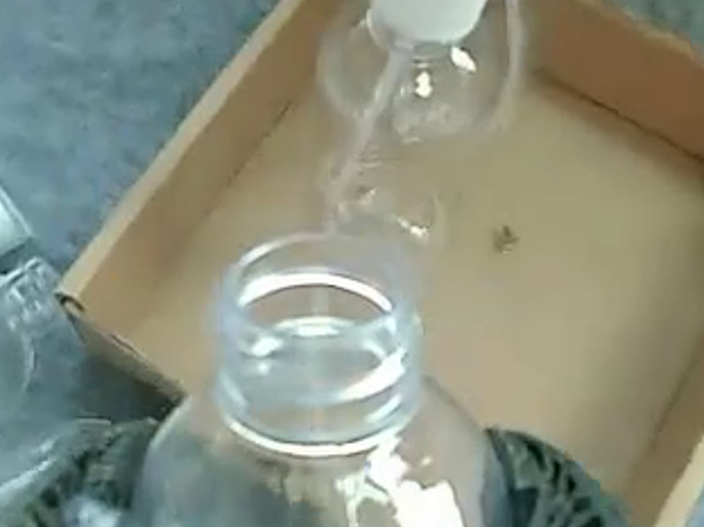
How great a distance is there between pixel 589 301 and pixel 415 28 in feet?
0.412

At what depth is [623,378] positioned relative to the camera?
28.3 centimetres

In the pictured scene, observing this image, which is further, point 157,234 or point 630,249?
point 630,249

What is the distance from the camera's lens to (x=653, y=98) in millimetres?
301

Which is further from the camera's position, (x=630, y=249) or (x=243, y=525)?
(x=630, y=249)

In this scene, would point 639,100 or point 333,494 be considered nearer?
point 333,494

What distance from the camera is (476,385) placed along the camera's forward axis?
0.922 ft

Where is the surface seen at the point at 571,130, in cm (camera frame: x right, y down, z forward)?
(6.7, -4.1, 31.3)

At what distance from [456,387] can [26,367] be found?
118mm

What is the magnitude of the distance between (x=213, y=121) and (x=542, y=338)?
0.109m

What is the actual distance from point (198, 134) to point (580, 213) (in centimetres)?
11.6

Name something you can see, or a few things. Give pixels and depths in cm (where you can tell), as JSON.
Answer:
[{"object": "cardboard box", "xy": [612, 288], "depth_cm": 29.3}, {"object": "topless bottle", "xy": [318, 374]}]

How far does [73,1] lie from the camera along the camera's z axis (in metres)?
0.327

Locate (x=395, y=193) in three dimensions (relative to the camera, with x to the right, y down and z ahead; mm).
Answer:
(13, -21, 303)

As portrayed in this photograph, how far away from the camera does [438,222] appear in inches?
11.81

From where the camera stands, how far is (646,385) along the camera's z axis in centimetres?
28.2

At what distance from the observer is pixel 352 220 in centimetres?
29.9

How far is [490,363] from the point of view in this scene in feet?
0.931
